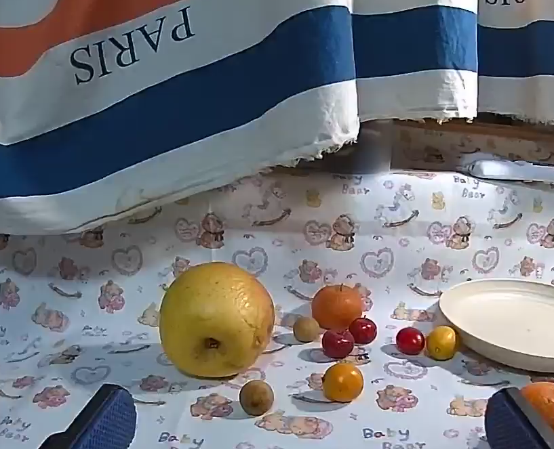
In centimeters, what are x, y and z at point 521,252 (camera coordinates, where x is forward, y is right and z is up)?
(43.4, 28.9, -2.8)

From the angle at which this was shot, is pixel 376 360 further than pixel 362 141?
No

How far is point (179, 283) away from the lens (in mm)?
301

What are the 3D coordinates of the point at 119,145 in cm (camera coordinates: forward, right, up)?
(35.6, -14.3, 7.4)

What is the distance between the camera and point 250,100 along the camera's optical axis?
0.339 meters

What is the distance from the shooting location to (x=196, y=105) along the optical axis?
0.351 metres

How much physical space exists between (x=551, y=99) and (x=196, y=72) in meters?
0.367

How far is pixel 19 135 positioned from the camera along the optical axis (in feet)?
1.134

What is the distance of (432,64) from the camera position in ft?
1.133

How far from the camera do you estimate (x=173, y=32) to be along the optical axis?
348 mm

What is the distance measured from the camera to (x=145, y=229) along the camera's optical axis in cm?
42.4

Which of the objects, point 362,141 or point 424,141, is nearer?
point 362,141

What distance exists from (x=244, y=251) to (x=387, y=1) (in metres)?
0.292

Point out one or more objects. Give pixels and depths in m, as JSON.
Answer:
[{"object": "big yellow pomelo", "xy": [215, 319], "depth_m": 0.282}, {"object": "tangerine", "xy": [553, 407], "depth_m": 0.185}, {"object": "striped cloth", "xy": [188, 18], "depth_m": 0.345}]

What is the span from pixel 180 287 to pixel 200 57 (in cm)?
20.1

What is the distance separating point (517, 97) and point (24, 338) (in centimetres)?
64.2

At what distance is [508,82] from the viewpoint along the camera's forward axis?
1.438ft

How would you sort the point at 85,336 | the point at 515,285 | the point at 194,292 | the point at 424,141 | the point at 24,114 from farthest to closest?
the point at 424,141 > the point at 515,285 > the point at 85,336 > the point at 24,114 > the point at 194,292
